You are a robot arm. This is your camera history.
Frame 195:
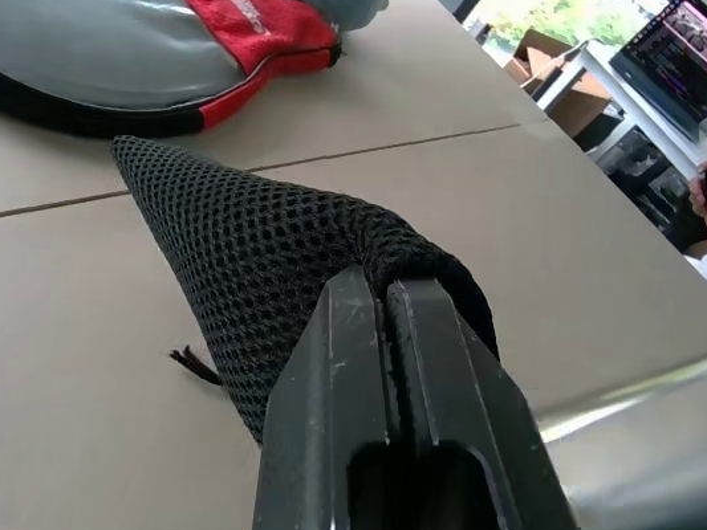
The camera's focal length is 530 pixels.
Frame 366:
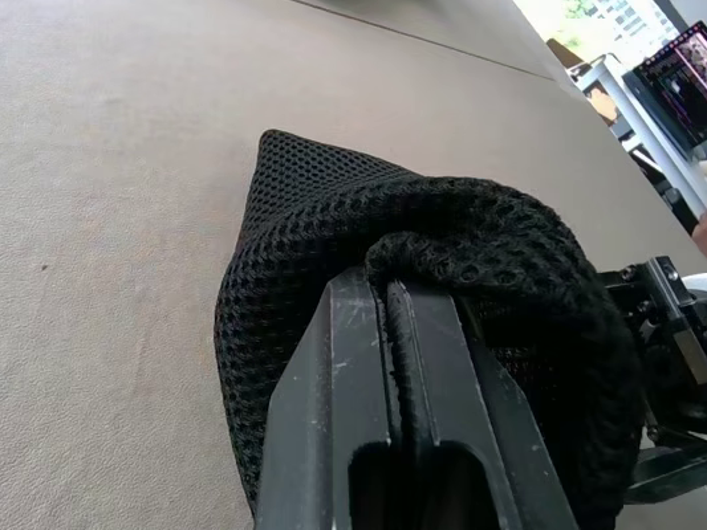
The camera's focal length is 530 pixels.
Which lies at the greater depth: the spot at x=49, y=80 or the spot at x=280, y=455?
the spot at x=49, y=80
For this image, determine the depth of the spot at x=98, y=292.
121 millimetres
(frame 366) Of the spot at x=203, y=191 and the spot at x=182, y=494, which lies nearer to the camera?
the spot at x=182, y=494
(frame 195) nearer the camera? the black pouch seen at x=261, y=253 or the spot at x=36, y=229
the black pouch seen at x=261, y=253
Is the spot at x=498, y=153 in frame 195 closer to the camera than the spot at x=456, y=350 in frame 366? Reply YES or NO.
NO
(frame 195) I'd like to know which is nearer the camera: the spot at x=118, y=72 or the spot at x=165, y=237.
the spot at x=165, y=237
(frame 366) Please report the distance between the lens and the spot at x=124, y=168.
145 millimetres
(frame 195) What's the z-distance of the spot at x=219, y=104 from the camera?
280 millimetres
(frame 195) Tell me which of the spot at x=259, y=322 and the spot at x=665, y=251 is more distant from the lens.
the spot at x=665, y=251
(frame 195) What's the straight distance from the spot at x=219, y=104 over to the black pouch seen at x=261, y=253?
192 millimetres
